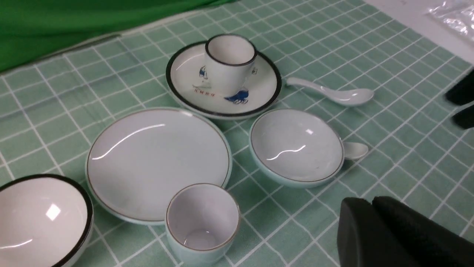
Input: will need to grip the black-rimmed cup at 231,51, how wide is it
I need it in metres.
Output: 0.069 metres.
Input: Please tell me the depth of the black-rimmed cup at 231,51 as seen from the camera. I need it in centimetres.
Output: 50.9 centimetres.
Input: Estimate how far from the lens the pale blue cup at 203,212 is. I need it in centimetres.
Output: 37.6 centimetres.
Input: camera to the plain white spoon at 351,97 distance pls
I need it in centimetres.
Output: 56.3 centimetres.
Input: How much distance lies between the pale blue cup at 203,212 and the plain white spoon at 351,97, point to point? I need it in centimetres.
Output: 33.2 centimetres.
